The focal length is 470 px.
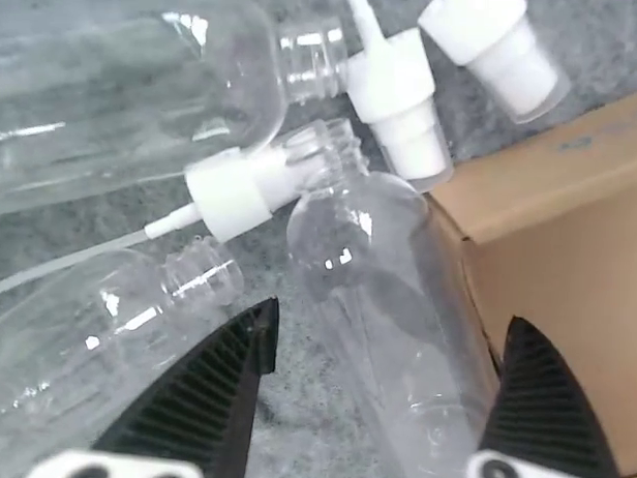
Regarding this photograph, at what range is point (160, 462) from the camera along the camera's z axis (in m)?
0.079

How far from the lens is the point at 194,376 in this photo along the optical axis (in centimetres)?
9.9

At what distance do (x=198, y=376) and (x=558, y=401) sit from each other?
0.082m

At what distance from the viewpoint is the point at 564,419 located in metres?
0.104

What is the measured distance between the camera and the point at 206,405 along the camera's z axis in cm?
9.4

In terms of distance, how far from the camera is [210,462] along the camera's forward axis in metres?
0.083

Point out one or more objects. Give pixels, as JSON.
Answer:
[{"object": "cardboard box", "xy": [568, 231]}, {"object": "clear topless bottle", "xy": [387, 272]}]

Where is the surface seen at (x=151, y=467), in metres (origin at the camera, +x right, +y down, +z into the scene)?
(-0.028, 0.038, 0.079)

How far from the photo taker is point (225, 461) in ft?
0.292

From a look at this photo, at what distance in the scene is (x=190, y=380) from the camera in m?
0.098

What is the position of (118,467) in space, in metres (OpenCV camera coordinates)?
(-0.032, 0.037, 0.076)

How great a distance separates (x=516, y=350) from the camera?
125 mm
